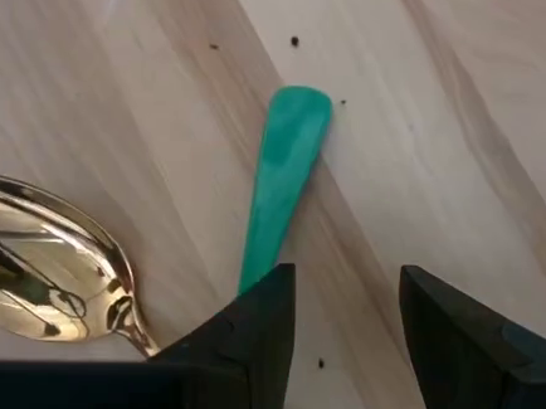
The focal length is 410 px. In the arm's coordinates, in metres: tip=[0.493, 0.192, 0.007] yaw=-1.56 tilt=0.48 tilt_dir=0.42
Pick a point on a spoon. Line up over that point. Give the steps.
Spoon: at (20, 263)
Going straight down, the gripper lands at: (352, 276)
Gap right in the picture ~ -0.085 m
Gap up in the picture ~ 0.004 m
Picture right, in the arm's axes = (cos(yaw), sin(yaw)) = (cos(-1.56), sin(-1.56)) = (0.011, -1.000)
Picture up, in the arm's axes = (-sin(yaw), cos(yaw)) = (1.000, 0.011)
Move = gap right * picture right + gap up * picture up = -0.085 * (0.011, -1.000) + 0.004 * (1.000, 0.011) = (0.003, 0.085) m
Target = tip + move = (0.493, 0.192) + (0.003, 0.085) = (0.496, 0.277) m
Distance to move = sqrt(0.003**2 + 0.085**2) = 0.085 m
Already lined up (within 0.02 m)? 0.085 >= 0.02, so no
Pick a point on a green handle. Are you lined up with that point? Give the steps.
Green handle: at (283, 156)
Going straight down, the gripper lands at: (352, 276)
Gap right in the picture ~ -0.018 m
Gap up in the picture ~ 0.033 m
Picture right, in the arm's axes = (cos(yaw), sin(yaw)) = (cos(-1.56), sin(-1.56)) = (0.011, -1.000)
Picture up, in the arm's axes = (-sin(yaw), cos(yaw)) = (1.000, 0.011)
Move = gap right * picture right + gap up * picture up = -0.018 * (0.011, -1.000) + 0.033 * (1.000, 0.011) = (0.033, 0.018) m
Target = tip + move = (0.493, 0.192) + (0.033, 0.018) = (0.526, 0.210) m
Distance to move = sqrt(0.033**2 + 0.018**2) = 0.038 m
Lined up (within 0.02 m)? 0.038 >= 0.02, so no
